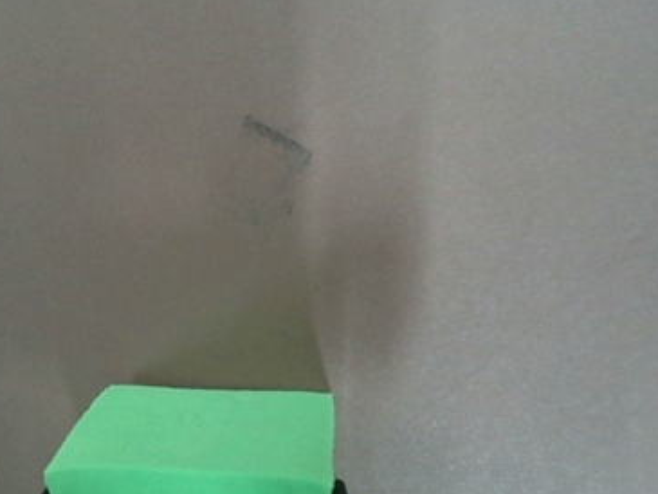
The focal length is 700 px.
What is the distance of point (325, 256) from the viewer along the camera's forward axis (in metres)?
0.184

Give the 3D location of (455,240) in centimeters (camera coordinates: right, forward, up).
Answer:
(3.1, 18.3, 0.1)

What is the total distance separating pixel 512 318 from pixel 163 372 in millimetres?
94

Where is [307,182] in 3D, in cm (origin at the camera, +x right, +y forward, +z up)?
(-0.6, 18.2, 1.6)

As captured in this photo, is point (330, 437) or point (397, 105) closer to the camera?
point (330, 437)

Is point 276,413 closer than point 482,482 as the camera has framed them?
Yes

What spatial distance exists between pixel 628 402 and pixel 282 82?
0.120 meters

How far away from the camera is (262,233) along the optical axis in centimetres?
18.4

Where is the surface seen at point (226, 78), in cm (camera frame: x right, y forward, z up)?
(-2.7, 17.9, 4.3)

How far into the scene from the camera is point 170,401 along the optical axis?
0.171 meters

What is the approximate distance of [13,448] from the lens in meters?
0.193

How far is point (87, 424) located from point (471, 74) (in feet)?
0.405

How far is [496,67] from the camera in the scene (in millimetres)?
177

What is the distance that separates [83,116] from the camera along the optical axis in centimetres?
18.1

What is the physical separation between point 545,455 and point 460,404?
0.084 ft

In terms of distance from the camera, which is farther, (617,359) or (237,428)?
(617,359)

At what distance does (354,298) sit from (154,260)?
0.179ft

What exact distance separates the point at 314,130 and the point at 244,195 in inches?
0.96

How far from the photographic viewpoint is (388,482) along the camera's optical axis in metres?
0.191

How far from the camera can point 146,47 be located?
178 mm

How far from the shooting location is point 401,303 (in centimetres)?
18.5
